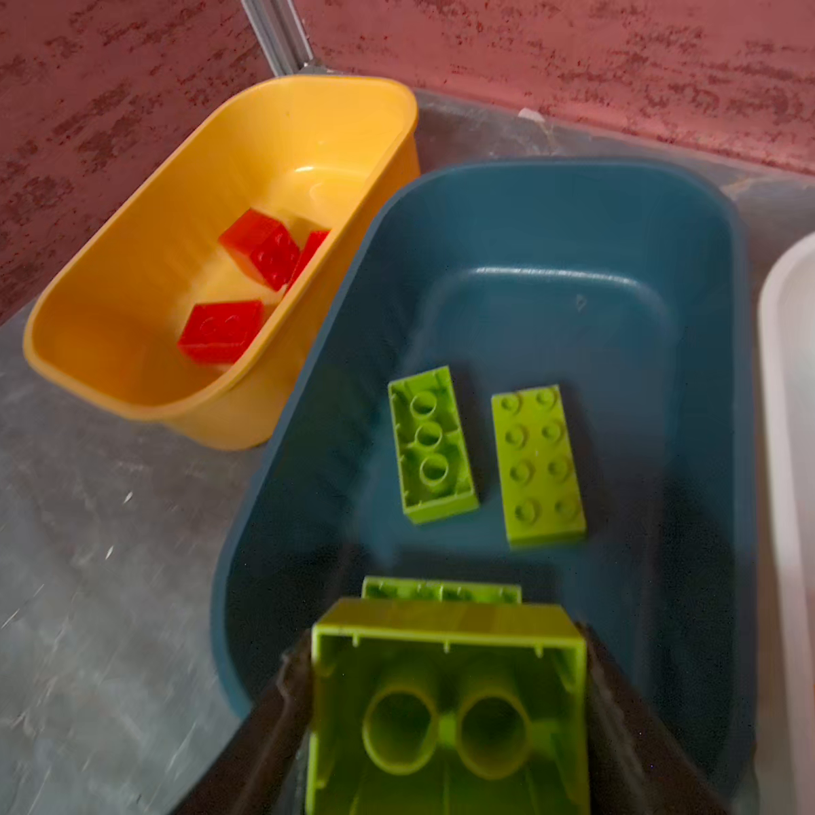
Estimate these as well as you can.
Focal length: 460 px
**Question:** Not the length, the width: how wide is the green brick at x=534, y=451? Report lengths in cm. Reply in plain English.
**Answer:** It's about 3.1 cm across.

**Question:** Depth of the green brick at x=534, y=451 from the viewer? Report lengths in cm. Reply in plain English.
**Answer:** Approximately 20.2 cm.

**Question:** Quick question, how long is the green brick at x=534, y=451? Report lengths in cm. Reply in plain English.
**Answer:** About 6.5 cm.

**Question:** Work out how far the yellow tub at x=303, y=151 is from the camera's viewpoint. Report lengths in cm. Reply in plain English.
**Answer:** Its depth is about 36.1 cm.

